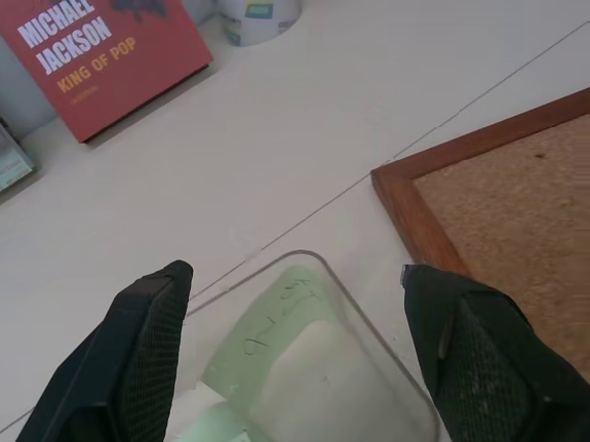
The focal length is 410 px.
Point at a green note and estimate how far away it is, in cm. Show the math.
Pixel: (295, 303)
Opposite edges: (215, 391), (321, 285)
Span in the image = √((321 − 215)² + (391 − 285)²) = 150 px
Real span ≈ 7.9 cm
Depth = focal length × real span / span in the image = 410 × 7.9 / 150 = 21.6 cm
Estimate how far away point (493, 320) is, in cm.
6.8
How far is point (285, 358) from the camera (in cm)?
20.5
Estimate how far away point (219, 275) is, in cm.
25.5
